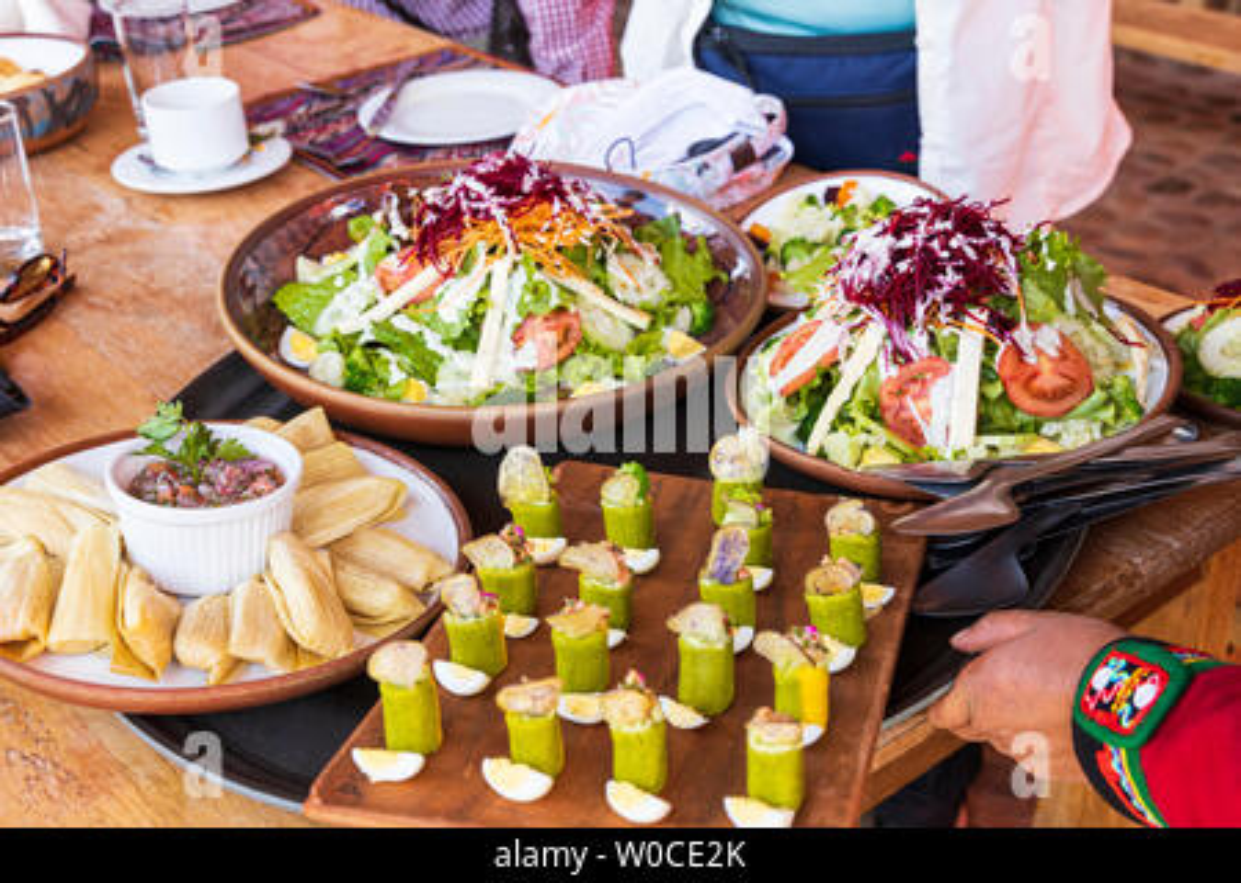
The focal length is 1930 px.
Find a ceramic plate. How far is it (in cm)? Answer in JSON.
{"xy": [900, 489], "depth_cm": 100.3}
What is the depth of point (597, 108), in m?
1.380
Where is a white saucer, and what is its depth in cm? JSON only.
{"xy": [461, 106], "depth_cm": 151.6}
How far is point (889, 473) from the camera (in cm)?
99.7
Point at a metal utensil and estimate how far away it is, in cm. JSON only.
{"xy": [1007, 478], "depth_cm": 95.8}
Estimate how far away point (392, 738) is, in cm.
84.1
